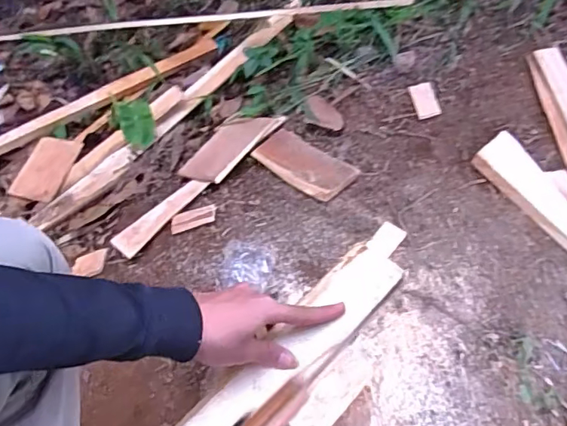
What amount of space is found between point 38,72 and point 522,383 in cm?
132.5

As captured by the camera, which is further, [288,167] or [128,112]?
[128,112]

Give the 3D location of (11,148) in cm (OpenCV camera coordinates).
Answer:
(-61.0, -14.5, 116.8)

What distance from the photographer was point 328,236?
81.9cm

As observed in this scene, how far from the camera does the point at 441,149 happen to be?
2.958 ft

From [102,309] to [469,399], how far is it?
0.546 meters

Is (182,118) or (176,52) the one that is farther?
(176,52)

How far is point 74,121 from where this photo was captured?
1230 mm

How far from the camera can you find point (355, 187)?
34.27 inches

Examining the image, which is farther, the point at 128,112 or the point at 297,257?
the point at 128,112

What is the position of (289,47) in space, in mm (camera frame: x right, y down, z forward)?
(11, -349, 1127)

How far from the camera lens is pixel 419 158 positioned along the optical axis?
893 mm

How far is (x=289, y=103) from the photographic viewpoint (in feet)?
3.405

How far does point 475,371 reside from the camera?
735 mm

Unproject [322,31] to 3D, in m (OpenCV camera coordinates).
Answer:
(0.079, -0.371, 1.098)

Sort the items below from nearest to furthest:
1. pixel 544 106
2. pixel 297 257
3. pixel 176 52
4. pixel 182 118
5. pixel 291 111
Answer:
1. pixel 297 257
2. pixel 544 106
3. pixel 291 111
4. pixel 182 118
5. pixel 176 52

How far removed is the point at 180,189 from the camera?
3.062 feet

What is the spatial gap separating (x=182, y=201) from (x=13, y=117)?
0.614 m

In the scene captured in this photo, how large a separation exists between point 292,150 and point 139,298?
0.588 m

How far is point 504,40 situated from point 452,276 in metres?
0.461

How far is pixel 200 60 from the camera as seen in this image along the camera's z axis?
1342mm

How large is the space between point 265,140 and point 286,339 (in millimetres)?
532

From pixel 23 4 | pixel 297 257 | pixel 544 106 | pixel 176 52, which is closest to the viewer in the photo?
pixel 297 257
